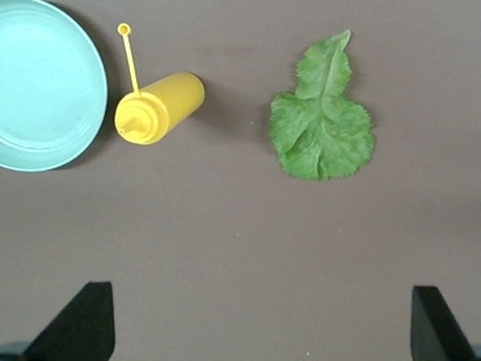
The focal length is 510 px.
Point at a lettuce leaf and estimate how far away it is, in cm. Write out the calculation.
Pixel: (323, 117)
Edge pixels: (303, 56), (333, 178)
Size in pixels = √((333 − 303)² + (178 − 56)²) = 126 px
Actual size ≈ 14.4 cm
Depth = focal length × actual size / size in pixels = 510 × 14.4 / 126 = 58.3 cm
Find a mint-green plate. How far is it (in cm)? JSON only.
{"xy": [19, 82], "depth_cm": 58.1}
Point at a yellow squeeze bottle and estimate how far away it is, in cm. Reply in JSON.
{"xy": [161, 108], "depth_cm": 44.0}
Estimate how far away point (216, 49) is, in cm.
56.6
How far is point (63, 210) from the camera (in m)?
0.615
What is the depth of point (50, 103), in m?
0.583
